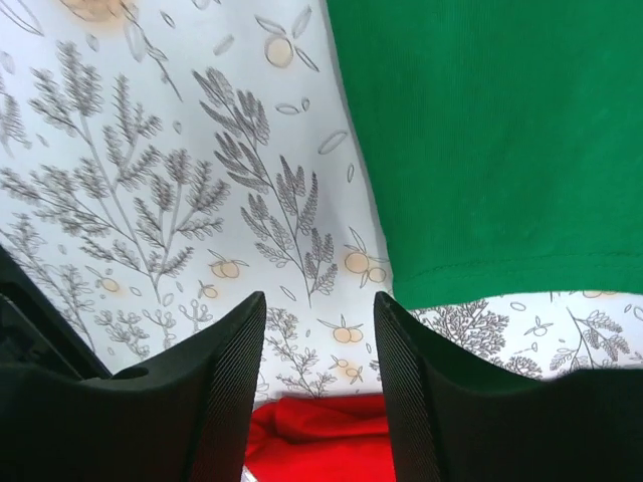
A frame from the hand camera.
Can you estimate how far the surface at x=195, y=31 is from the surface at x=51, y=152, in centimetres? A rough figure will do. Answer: About 8 cm, straight-line.
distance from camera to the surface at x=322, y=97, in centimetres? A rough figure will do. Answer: Looks like 13 cm.
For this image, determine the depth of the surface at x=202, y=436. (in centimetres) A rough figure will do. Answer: It's 7 cm away.
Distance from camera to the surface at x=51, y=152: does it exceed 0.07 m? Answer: Yes.
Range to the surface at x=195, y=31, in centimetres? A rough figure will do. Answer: 13 cm or so.
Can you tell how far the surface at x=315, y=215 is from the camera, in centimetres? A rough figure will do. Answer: Roughly 16 cm.
